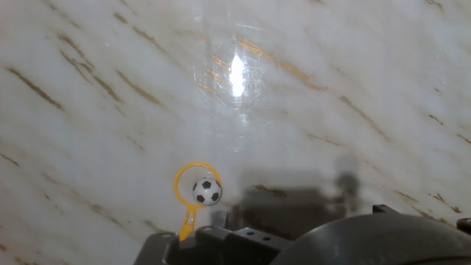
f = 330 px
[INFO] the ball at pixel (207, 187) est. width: 3.5 cm.
